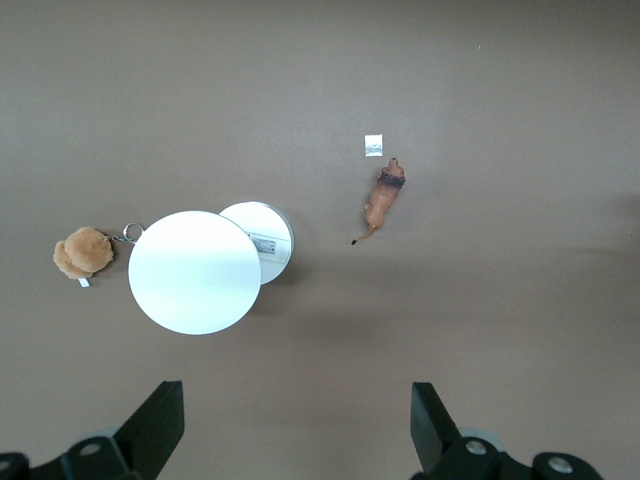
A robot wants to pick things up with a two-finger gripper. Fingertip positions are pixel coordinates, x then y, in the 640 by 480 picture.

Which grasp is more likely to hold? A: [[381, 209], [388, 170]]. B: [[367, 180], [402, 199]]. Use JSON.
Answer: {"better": "B", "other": "too_narrow"}

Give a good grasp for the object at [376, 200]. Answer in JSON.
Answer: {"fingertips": [[365, 187], [400, 202]]}

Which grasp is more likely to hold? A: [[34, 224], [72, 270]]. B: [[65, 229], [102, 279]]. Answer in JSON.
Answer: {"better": "B", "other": "finger_hits_object"}

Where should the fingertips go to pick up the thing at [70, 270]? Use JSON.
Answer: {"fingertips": [[77, 222], [98, 280]]}

